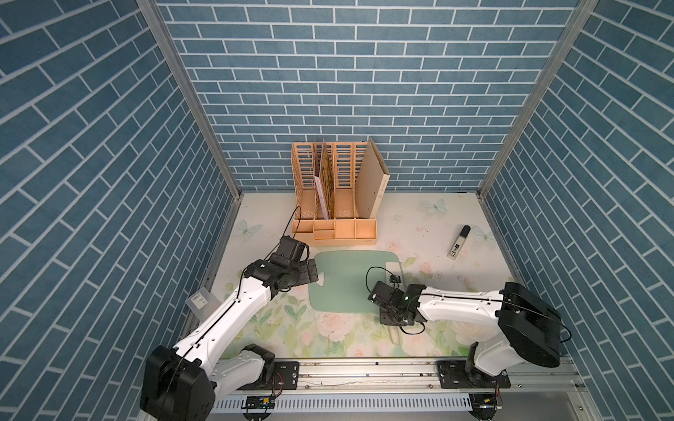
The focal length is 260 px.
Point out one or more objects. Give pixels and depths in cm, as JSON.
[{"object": "book in organizer", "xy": [323, 183], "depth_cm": 91.1}, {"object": "wooden file organizer", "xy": [325, 195], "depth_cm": 95.2}, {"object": "aluminium mounting rail", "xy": [405, 389], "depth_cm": 74.2}]
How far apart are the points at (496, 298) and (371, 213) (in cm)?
57.3
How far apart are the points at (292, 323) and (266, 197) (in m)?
0.61
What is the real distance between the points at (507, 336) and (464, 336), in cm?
42.9
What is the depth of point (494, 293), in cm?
49.7
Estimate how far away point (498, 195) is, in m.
1.18
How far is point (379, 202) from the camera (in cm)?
95.7
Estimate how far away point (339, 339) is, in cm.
82.0
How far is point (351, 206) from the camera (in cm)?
121.2
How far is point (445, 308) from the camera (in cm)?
54.7
